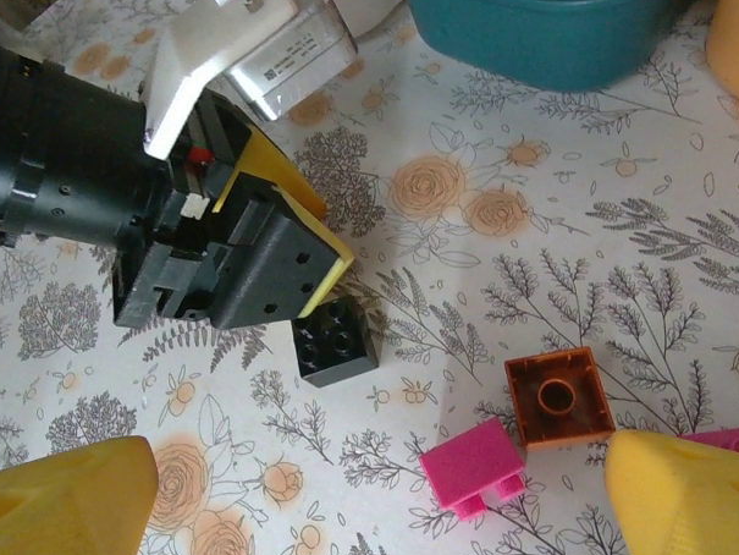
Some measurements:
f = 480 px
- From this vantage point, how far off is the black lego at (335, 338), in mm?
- 208 mm
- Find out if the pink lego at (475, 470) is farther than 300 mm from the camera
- nope
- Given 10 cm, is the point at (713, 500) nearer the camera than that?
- yep
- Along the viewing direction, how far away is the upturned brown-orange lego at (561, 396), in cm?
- 17.3 cm
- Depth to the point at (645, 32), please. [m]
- 0.216 m
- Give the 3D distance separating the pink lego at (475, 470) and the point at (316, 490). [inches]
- 3.0 in
